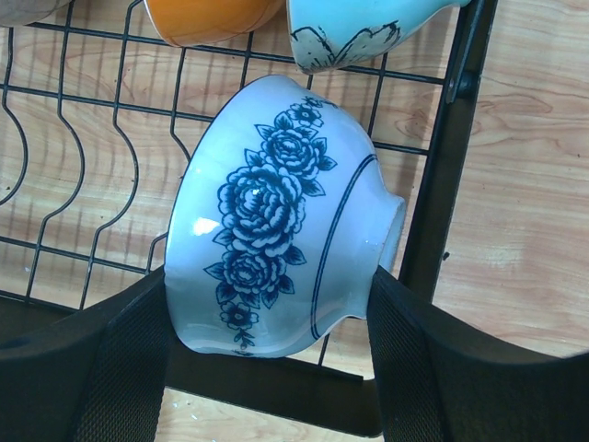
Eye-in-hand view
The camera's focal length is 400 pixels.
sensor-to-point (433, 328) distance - 0.08 m
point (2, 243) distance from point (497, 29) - 0.33 m
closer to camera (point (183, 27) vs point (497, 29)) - point (183, 27)
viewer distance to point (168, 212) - 0.24 m
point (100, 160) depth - 0.25 m
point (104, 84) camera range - 0.24 m
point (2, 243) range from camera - 0.26 m
